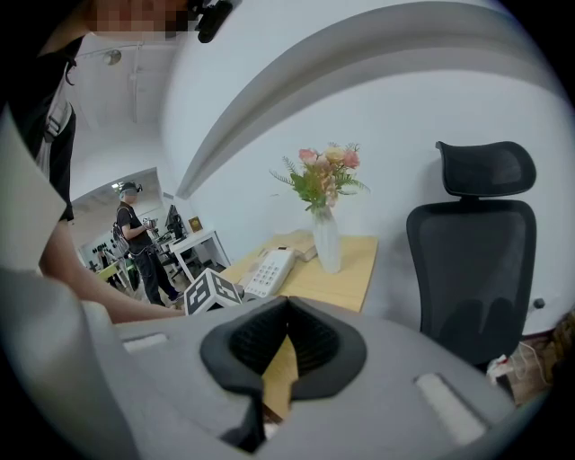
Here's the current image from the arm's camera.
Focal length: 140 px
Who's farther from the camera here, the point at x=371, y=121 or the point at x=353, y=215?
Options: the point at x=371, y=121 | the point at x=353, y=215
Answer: the point at x=353, y=215
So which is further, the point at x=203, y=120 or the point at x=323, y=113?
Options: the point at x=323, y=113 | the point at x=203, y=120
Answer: the point at x=203, y=120
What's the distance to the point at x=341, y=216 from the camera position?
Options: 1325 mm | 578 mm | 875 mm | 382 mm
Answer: 578 mm
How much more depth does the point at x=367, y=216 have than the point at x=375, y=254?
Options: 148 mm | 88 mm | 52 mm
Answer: 88 mm
